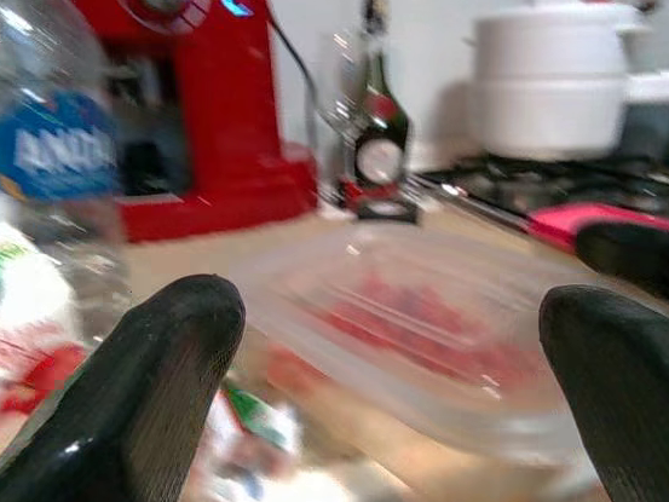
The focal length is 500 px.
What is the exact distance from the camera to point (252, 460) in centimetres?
18.7

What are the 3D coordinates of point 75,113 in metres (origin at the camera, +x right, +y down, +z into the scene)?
(-0.114, -0.061, 0.220)

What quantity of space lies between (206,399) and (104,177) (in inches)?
7.28

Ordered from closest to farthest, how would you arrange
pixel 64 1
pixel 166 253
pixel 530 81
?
pixel 64 1
pixel 166 253
pixel 530 81

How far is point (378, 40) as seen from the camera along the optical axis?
0.613 meters

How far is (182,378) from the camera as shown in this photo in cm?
7.4

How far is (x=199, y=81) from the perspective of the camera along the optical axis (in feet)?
1.507

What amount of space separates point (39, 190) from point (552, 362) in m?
0.213

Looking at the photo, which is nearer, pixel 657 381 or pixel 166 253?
pixel 657 381

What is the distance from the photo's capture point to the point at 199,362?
8.1 centimetres

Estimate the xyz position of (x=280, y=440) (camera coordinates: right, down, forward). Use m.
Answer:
(-0.020, 0.071, 0.185)

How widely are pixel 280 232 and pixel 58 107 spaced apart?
0.288 meters

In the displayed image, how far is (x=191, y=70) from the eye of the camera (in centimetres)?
45.5

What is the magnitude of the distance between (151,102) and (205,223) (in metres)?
0.145

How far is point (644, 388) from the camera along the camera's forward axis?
6.7 cm

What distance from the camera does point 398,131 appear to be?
2.079 ft

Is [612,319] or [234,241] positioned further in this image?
[234,241]

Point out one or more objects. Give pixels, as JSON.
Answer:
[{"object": "clear container", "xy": [416, 340]}]
